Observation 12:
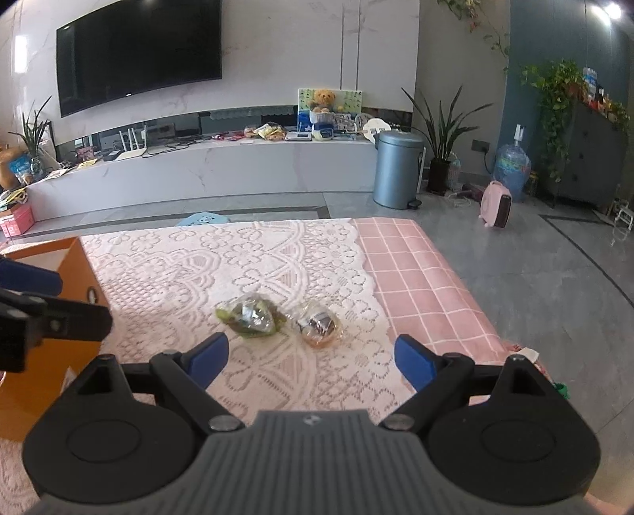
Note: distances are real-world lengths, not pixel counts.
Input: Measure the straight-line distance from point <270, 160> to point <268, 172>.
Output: Roughly 0.07 m in a straight line.
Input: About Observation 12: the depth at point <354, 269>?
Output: It's roughly 0.42 m from the lens.
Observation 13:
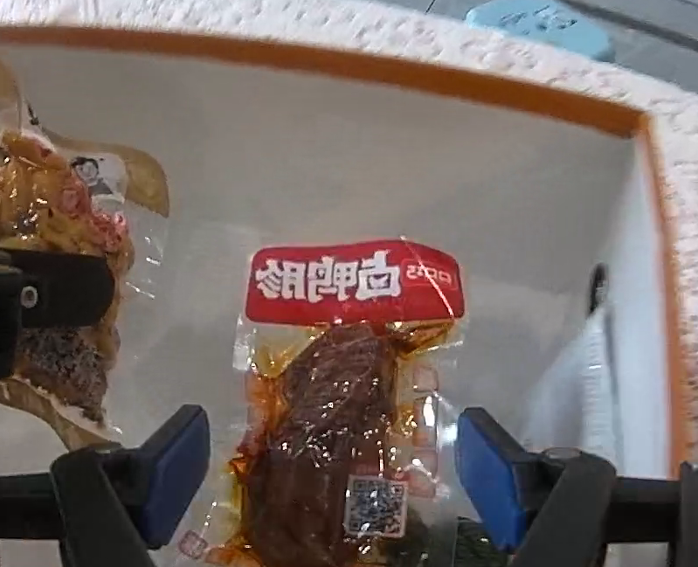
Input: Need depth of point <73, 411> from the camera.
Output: Roughly 0.18 m.
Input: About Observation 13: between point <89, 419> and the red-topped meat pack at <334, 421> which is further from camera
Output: Point <89, 419> is farther.
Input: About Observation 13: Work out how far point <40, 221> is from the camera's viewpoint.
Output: About 0.17 m.
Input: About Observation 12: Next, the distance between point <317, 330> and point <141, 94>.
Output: 1.94 m or so.
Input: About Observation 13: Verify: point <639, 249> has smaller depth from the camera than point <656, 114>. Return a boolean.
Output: True
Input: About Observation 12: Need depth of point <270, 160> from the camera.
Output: It's roughly 1.56 m from the lens.
